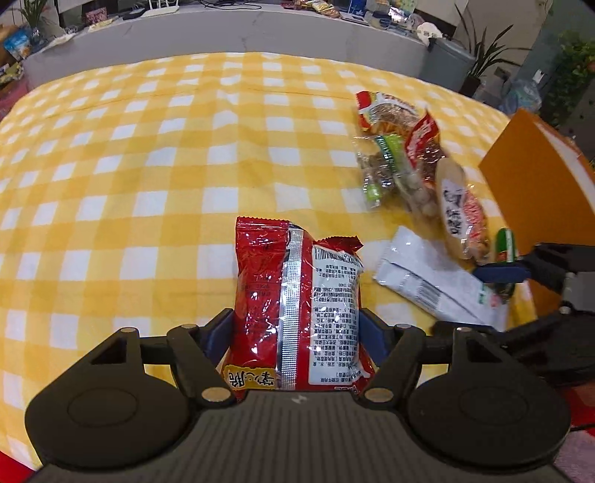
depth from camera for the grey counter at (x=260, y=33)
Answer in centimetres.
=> 106.7 centimetres
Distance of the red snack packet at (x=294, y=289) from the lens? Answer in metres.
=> 0.134 metres
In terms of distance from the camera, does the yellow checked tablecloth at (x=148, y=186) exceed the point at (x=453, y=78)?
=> no
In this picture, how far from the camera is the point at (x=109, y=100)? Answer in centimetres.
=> 28.1 centimetres
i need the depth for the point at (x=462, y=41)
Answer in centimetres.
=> 119.9 centimetres
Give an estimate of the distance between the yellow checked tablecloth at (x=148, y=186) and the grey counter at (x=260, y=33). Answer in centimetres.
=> 133.7 centimetres
